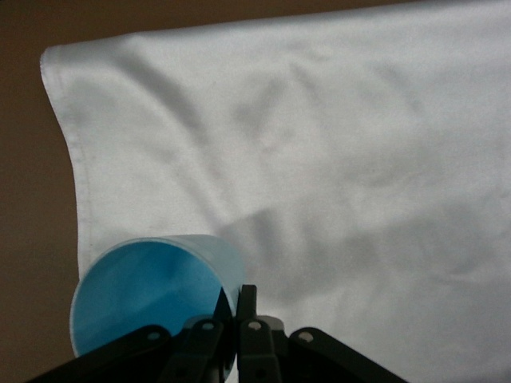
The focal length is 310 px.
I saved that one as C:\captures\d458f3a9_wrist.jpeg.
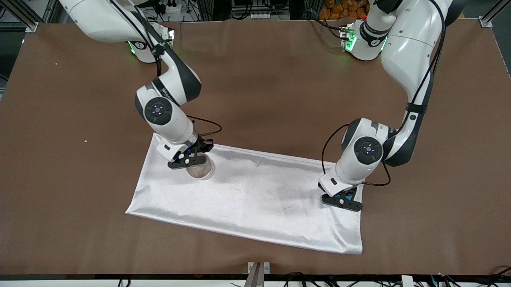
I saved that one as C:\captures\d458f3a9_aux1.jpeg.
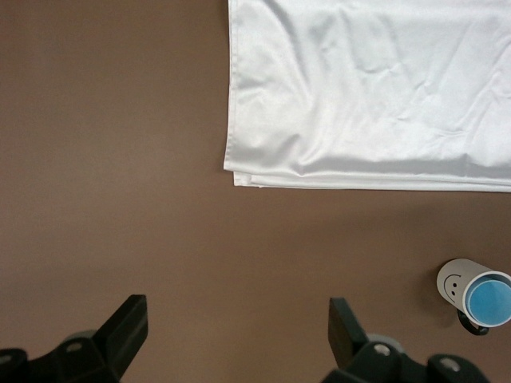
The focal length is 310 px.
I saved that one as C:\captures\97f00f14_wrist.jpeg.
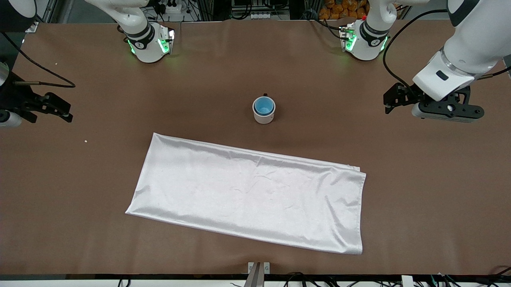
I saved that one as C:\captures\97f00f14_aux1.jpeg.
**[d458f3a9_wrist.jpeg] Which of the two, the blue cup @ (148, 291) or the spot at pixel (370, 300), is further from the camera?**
The spot at pixel (370, 300)

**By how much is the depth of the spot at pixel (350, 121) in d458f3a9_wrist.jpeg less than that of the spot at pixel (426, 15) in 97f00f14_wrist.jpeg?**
11.2 inches

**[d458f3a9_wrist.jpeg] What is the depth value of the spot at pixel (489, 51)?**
About 9.8 inches

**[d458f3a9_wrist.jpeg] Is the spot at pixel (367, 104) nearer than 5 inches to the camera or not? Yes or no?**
No

